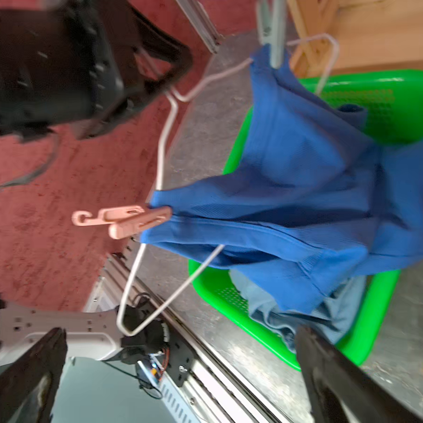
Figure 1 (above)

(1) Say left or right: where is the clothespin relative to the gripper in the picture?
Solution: left
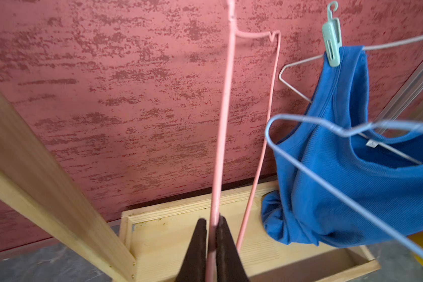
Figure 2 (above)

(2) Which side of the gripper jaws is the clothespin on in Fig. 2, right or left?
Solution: right
